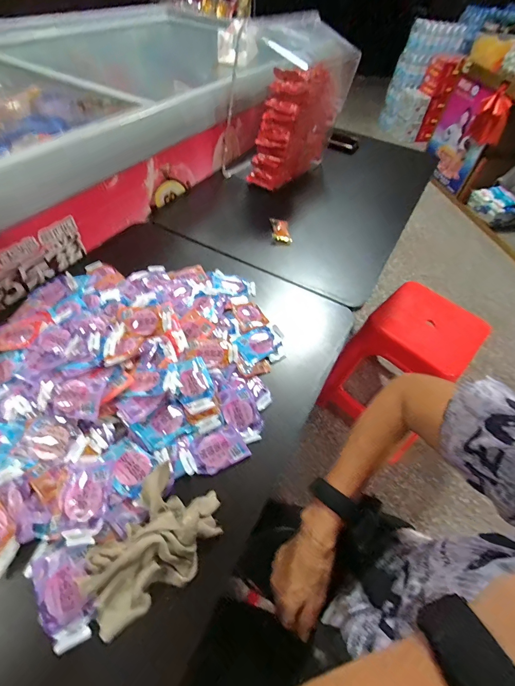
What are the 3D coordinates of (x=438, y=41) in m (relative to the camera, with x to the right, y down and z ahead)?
(1.037, -1.733, 1.823)

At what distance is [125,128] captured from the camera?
54.8 centimetres

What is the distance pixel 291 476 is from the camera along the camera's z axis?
107.0cm

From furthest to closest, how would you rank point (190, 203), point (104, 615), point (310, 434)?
1. point (310, 434)
2. point (190, 203)
3. point (104, 615)

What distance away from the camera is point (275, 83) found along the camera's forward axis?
630 mm

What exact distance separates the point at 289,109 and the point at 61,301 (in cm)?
57.1

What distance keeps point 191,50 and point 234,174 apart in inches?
30.00

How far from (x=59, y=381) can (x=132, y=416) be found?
10.2 cm

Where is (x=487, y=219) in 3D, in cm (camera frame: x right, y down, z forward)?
(160.2, -86.1, 221.2)

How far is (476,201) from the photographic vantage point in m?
1.99

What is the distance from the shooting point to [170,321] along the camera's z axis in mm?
467

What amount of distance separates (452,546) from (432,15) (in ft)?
8.39

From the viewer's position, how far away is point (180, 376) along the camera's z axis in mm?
428

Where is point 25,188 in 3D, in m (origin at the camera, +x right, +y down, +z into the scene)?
(-0.335, -0.224, 0.460)

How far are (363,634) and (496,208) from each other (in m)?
2.61

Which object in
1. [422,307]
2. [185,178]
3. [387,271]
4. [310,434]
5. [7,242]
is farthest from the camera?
[387,271]

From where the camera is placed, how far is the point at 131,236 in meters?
0.70

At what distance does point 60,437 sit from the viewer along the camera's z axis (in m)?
0.37

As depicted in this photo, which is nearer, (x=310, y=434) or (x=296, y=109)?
(x=296, y=109)

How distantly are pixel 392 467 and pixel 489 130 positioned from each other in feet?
5.41

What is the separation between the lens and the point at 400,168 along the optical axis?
0.94 m

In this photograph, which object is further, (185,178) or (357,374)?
(357,374)

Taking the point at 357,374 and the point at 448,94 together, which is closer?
the point at 357,374
